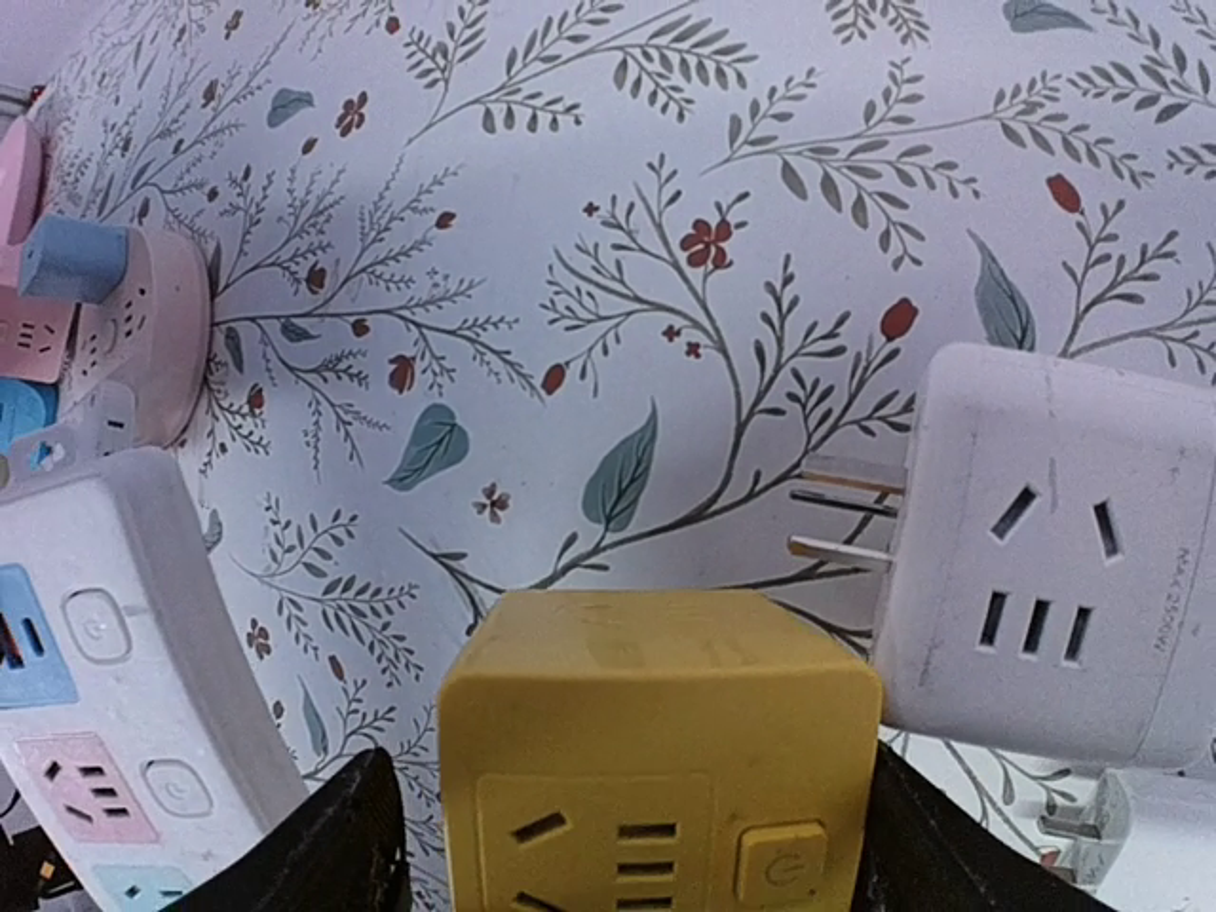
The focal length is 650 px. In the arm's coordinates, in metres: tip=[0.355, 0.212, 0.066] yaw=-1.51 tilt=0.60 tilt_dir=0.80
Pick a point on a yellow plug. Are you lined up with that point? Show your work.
Yellow plug: pixel (656, 751)
Spot straight below the gripper: (619, 784)
Offset right in the image ≈ 0.012 m
Offset up in the image ≈ 0.014 m
Image right, in the arm's axes = (cos(yaw), sin(yaw)) = (cos(-1.51), sin(-1.51)) = (0.061, -0.998)
Image up, in the arm's axes = (-sin(yaw), cos(yaw)) = (0.998, 0.061)
Move = offset right · image right + offset up · image up = 0.012 · (0.061, -0.998) + 0.014 · (0.998, 0.061) = (0.015, -0.011) m
Goal = tip + move = (0.355, 0.212) + (0.015, -0.011) = (0.370, 0.201) m
Distance to move = √(0.015² + (-0.011)²) = 0.019 m
Lined up (within 0.02 m)? 0.019 < 0.02, so yes
